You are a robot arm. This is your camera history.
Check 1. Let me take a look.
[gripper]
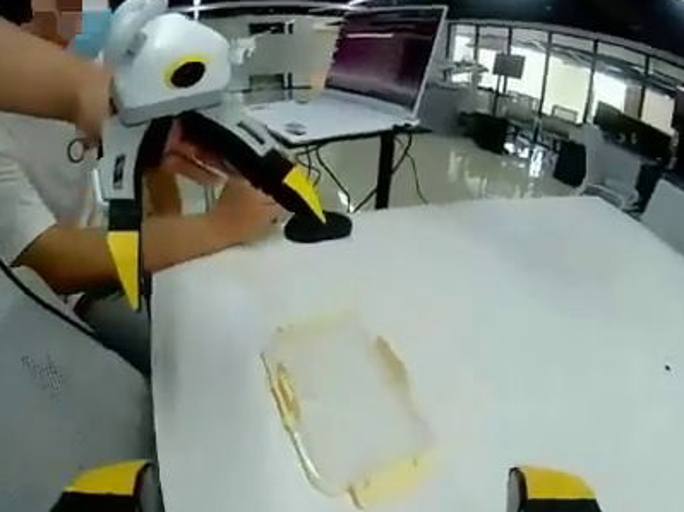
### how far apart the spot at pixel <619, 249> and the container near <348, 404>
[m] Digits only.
0.676

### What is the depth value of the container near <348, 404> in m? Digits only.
0.293

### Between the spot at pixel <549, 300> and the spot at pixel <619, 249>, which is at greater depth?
spot at pixel <619, 249>

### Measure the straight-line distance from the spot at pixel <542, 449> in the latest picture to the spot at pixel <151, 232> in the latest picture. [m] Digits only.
0.526

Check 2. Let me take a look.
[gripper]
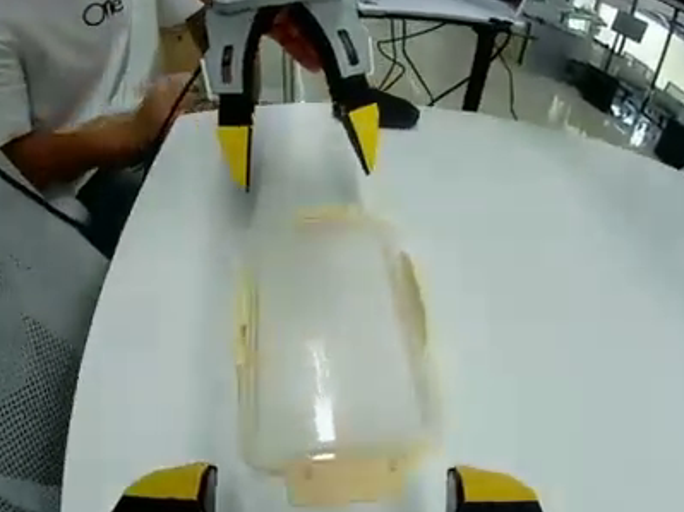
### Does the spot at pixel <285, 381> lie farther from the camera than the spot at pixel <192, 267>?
No

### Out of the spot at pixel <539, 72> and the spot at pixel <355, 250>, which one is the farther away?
spot at pixel <539, 72>

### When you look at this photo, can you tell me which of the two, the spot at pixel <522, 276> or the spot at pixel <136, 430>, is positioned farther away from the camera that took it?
spot at pixel <522, 276>

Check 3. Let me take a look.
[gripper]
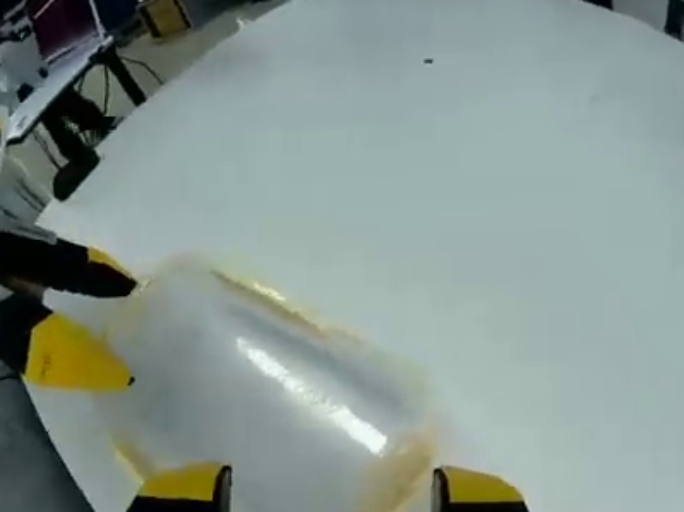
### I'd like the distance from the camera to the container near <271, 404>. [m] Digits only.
0.212

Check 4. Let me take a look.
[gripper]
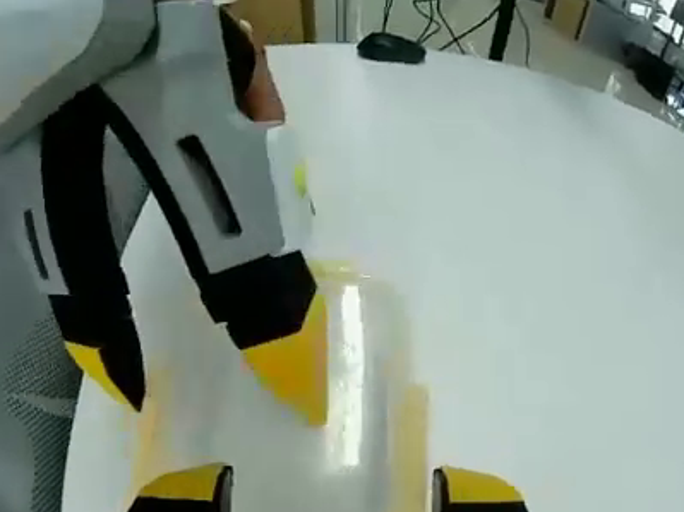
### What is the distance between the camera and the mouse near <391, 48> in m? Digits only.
0.469

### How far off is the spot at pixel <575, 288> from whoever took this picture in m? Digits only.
0.253

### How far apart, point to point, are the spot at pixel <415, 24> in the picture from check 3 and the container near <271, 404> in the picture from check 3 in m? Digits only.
0.567

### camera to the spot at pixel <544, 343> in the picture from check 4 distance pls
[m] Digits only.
0.226

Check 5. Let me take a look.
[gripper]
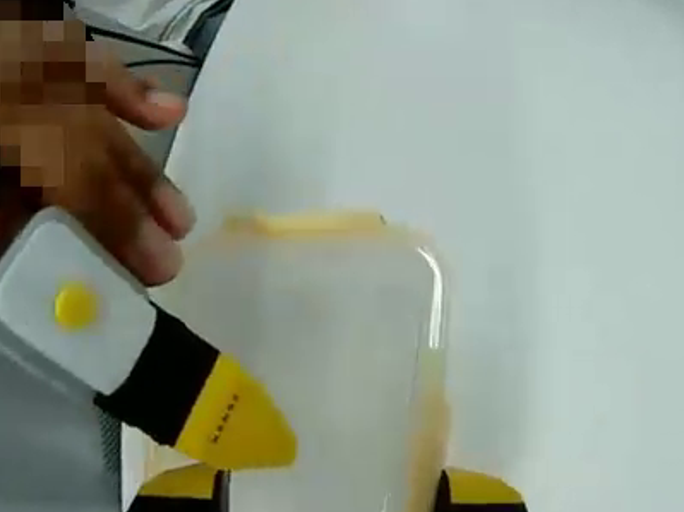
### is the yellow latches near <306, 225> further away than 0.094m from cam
Yes

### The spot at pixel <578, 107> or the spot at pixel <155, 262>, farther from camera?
spot at pixel <578, 107>

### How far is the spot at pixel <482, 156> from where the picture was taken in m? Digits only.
0.207

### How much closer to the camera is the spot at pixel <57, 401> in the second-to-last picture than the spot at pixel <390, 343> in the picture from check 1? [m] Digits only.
0.164

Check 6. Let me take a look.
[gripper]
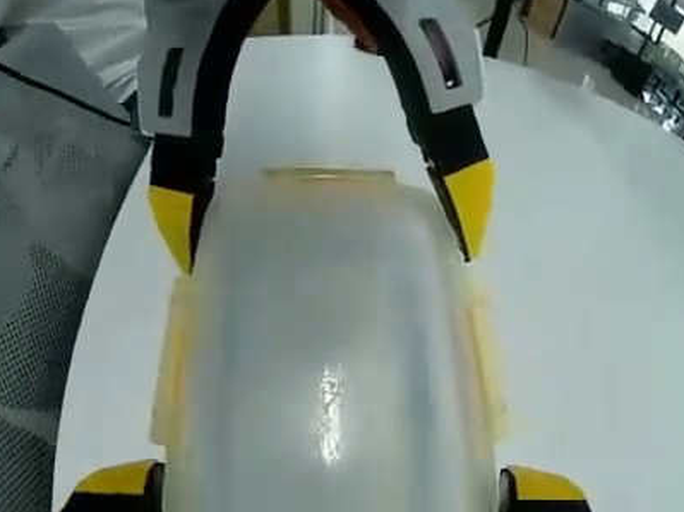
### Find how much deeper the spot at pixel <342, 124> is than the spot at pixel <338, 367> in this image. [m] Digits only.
0.157

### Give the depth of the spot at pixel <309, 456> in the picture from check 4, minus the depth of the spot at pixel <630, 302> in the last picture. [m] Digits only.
-0.046

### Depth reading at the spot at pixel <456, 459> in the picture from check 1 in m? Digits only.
0.247

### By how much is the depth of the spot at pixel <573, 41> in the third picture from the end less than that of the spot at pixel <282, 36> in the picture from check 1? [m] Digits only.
1.255

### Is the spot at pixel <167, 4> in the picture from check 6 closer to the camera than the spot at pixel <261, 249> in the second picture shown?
Yes

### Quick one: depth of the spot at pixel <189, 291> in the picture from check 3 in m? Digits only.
0.280

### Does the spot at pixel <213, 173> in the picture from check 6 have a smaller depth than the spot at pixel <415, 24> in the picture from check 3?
Yes

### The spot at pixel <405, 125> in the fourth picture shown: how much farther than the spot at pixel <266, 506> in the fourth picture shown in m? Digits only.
0.204

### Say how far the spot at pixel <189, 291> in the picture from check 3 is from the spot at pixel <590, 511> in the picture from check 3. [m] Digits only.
0.329

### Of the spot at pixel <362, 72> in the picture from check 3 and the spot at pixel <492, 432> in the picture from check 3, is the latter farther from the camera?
No

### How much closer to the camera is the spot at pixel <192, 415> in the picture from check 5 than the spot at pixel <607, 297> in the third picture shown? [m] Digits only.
0.129

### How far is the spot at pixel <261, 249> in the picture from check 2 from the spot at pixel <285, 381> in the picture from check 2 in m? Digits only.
0.106

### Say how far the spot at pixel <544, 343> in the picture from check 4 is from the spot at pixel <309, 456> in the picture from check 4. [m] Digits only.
0.178

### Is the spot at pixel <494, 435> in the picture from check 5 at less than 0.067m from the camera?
No

